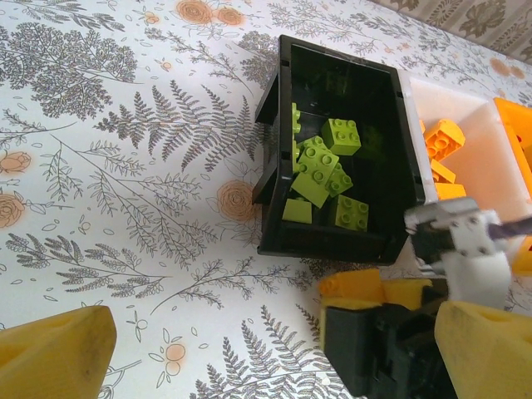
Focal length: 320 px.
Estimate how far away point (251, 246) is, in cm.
27.5
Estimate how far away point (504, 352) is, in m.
0.07
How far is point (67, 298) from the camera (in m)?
0.22
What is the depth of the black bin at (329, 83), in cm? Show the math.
True size ≈ 18.2 cm
Opposite edges: (331, 258), (349, 55)
Size in pixels = √((349 - 331)² + (258 - 55)²) = 204 px
Distance from the camera = focal length × true size / size in pixels = 320 × 18.2 / 204 = 28.5 cm
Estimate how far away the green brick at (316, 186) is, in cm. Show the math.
True size ≈ 3.1 cm
Opposite edges: (298, 174), (328, 195)
Size in pixels = √((328 - 298)² + (195 - 174)²) = 37 px
Distance from the camera = focal length × true size / size in pixels = 320 × 3.1 / 37 = 26.8 cm
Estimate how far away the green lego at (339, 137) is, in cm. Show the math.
True size ≈ 3.6 cm
Opposite edges: (322, 137), (358, 137)
Size in pixels = 358 - 322 = 36 px
Distance from the camera = focal length × true size / size in pixels = 320 × 3.6 / 36 = 32.0 cm
